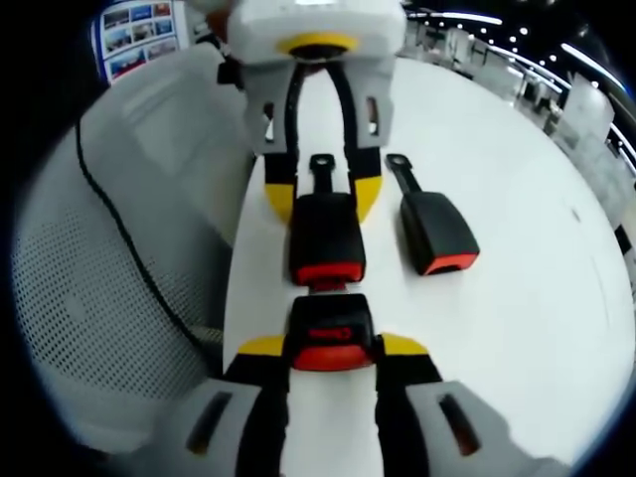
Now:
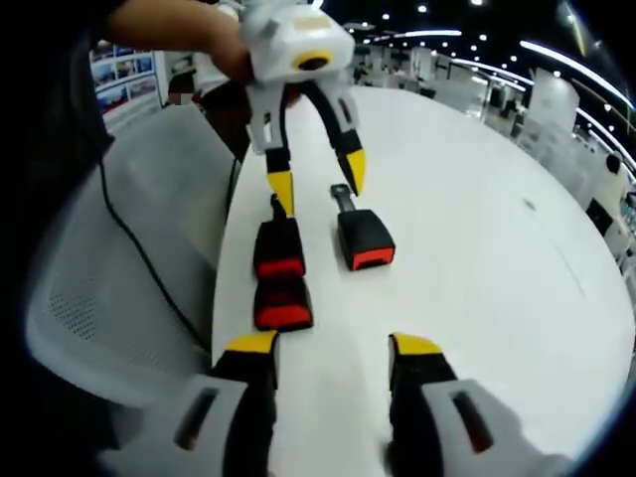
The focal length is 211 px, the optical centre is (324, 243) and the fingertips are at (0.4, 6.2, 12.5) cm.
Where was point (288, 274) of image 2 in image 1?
[339, 277]
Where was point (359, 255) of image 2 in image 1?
[440, 259]
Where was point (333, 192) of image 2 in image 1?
[390, 163]
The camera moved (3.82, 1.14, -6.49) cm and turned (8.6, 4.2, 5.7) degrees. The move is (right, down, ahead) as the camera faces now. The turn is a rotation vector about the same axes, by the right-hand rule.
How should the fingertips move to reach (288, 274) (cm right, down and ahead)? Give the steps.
Same point in image 1: (339, 277)
Lens distortion: small
Without the rotation = (339, 277) rotated by (-8.6, -4.2, -5.7) degrees = (329, 309)
Shift in x = 329 - 288 = 41 px
Pixels from centre = 329 - 324 = 5 px
Depth = (focal length * move right - pixels from centre * move ahead) / shift = (211 * 3.82 - 5 * (-6.49)) / 41 = (806.02 - (-32.45)) / 41 = 838.47 / 41 = 20.5 cm
Right of the camera = (x - centre x) * depth / focal length = (288 - 324) * 20.5 / 211 = -3.5 cm
Down from the camera = (y - centre y) * depth / focal length = (274 - 243) * 20.5 / 211 = 3.0 cm
From the fingertips = (right, down, depth) - fingertips = (-3.5, 3.0, 20.5) - (0.4, 6.2, 12.5) = (-3.9, -3.2, 8.0) cm
Would closing now pinch that exact spot? no
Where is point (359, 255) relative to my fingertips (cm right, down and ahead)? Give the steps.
Same point in image 1: (440, 259)
Lens distortion: too large to triangulate
Depth by eye: about 20.0 cm
Right of the camera = (x - centre x) * depth / focal length = (359 - 324) * 20.0 / 211 = 3.3 cm
Down from the camera = (y - centre y) * depth / focal length = (255 - 243) * 20.0 / 211 = 1.1 cm
From the fingertips = (right, down, depth) - fingertips = (3.3, 1.1, 20.0) - (0.4, 6.2, 12.5) = (2.9, -5.1, 7.5) cm
Would closing now pinch that exact spot? no
